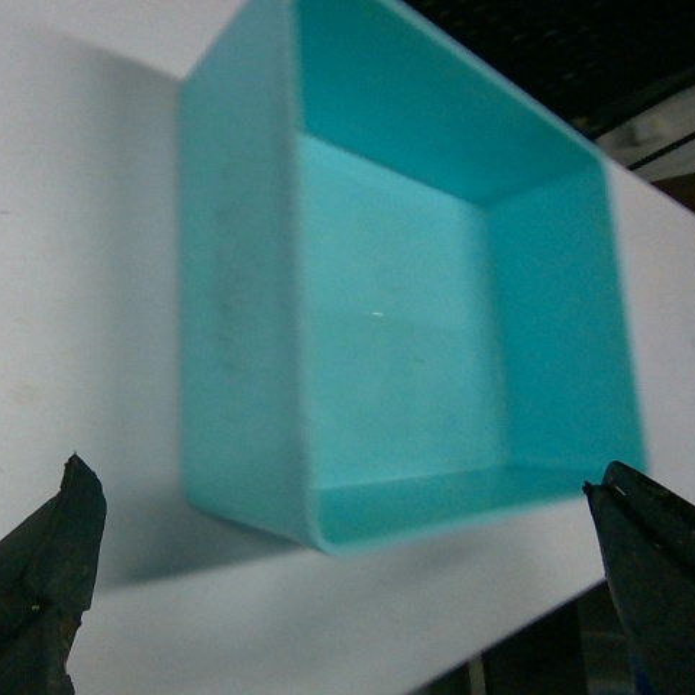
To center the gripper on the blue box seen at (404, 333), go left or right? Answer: right
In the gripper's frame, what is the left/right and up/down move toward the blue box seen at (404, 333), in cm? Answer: 6.2 to the right, 11.4 down
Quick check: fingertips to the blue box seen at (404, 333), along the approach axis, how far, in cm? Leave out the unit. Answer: 27.2
